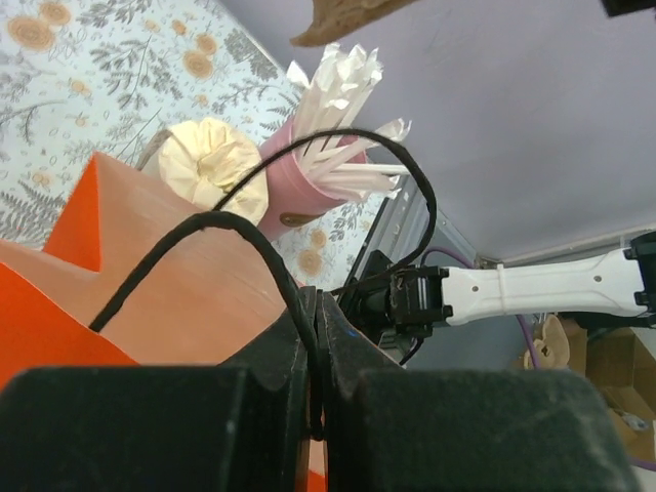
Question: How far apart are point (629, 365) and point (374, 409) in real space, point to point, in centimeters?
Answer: 230.7 cm

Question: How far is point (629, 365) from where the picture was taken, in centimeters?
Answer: 179.5 cm

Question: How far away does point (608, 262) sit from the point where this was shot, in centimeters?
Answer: 40.0 cm

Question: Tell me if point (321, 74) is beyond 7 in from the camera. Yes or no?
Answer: yes

